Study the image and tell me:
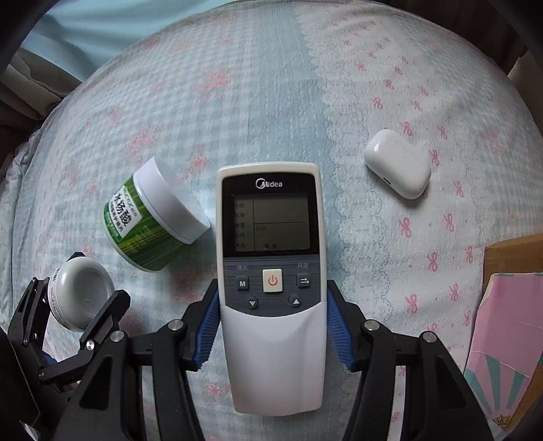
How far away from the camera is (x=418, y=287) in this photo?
5.01 inches

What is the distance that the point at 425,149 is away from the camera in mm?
139

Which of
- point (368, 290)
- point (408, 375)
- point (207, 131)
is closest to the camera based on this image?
point (408, 375)

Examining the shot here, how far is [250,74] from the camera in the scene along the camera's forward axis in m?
0.176

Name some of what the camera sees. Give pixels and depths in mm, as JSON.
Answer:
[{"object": "green-labelled jar", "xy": [149, 221], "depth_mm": 107}, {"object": "white earbud case", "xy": [396, 163], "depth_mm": 130}, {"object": "Midea remote control", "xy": [272, 288], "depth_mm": 100}]

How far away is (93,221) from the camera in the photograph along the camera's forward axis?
0.178 metres

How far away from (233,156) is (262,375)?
160 millimetres

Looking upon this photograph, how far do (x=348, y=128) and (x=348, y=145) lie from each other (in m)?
0.018

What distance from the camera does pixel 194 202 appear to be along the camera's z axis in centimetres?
14.9

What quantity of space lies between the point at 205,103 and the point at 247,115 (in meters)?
0.055

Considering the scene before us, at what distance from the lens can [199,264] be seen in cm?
15.4

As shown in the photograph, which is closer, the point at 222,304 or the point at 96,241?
the point at 222,304

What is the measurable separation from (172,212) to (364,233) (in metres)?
0.129

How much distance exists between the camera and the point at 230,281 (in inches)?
4.00

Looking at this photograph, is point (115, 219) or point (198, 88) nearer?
point (115, 219)

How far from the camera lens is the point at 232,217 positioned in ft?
0.341

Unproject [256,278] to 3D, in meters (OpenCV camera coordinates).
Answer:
(-0.008, 0.023, 0.101)

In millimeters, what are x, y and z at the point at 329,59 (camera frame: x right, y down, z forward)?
(63, -190, 166)
